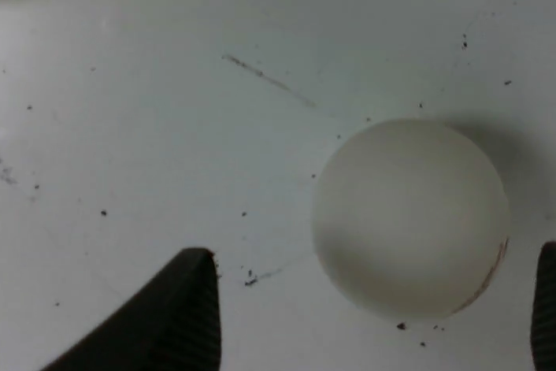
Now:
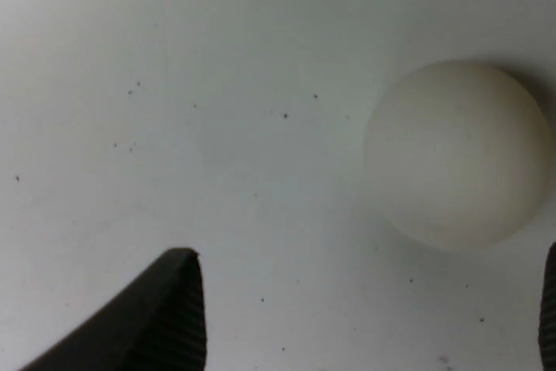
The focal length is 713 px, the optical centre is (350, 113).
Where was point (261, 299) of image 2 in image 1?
out of view
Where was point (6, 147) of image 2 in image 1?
out of view
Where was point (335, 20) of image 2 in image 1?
out of view
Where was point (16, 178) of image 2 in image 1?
out of view
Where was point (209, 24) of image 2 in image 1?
out of view
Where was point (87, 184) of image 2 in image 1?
out of view
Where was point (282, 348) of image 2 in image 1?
out of view
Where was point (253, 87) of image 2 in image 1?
out of view
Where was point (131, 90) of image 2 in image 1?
out of view
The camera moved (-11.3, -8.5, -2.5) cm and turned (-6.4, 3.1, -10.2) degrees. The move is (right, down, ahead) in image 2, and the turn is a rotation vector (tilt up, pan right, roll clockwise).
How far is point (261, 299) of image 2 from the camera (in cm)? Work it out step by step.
Match in image 1: out of view, so can't triangulate
Depth by eye ~ 17.7 cm
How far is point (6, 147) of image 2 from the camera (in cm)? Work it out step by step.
Match in image 1: out of view, so can't triangulate
Depth by eye ~ 16.8 cm
